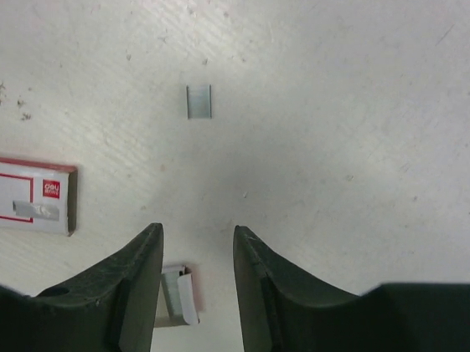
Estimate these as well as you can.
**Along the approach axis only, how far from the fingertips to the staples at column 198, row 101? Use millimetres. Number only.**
69

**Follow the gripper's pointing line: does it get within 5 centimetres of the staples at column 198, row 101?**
yes

